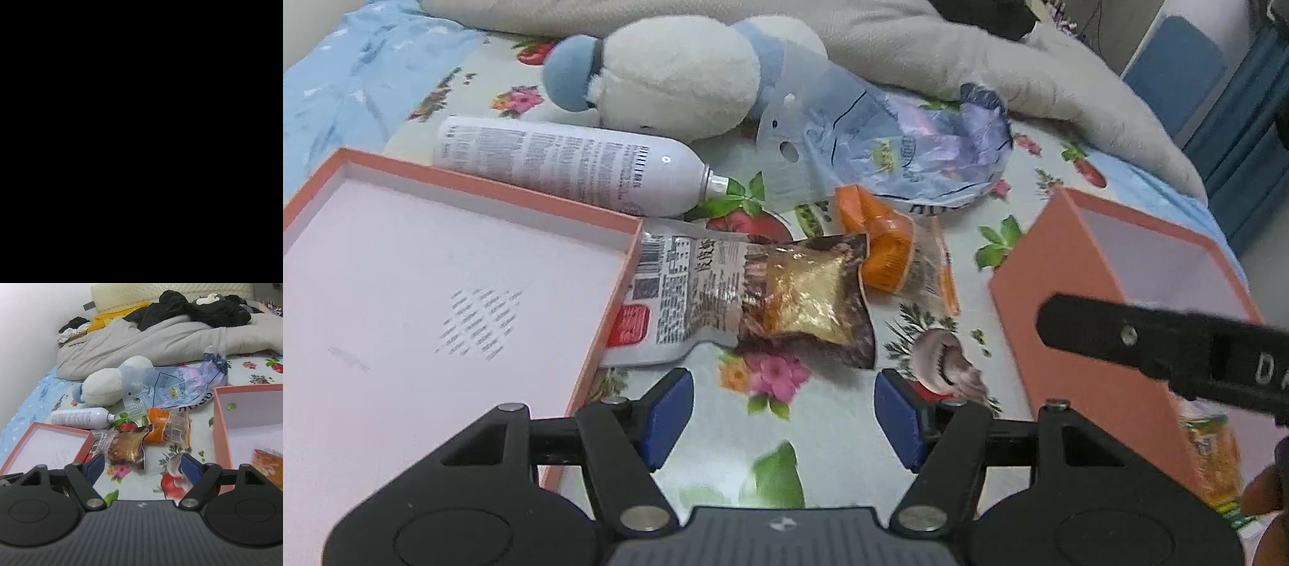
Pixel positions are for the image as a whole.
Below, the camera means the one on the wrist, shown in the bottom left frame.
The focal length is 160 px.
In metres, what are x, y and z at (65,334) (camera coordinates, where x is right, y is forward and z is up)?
(-0.860, 1.461, 0.995)

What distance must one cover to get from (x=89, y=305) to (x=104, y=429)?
6.288ft

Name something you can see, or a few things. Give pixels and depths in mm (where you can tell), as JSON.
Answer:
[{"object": "white spray can", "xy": [79, 418], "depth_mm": 412}, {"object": "shallow orange lid", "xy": [53, 426], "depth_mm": 465}, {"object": "crumpled clear plastic bag", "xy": [181, 385]}, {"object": "deep orange box", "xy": [223, 422], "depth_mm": 204}, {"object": "orange packet", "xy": [167, 425], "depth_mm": 331}]

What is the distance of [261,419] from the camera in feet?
0.920

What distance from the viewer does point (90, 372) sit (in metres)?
0.610

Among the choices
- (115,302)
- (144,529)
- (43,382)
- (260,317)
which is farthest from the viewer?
(115,302)

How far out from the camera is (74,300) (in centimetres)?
146.5

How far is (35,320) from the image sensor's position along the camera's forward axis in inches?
45.37

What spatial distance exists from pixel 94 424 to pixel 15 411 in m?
1.224

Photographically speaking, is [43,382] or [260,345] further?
[43,382]

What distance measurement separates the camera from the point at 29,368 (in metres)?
1.212

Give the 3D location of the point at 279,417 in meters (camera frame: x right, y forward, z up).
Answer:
(0.312, 0.265, 0.011)

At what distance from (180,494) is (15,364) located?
62.56 inches

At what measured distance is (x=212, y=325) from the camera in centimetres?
56.2

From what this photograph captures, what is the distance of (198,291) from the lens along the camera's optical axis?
3.768ft

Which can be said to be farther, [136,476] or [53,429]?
[53,429]

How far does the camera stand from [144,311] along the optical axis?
33.06 inches

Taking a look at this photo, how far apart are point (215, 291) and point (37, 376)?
200.9cm
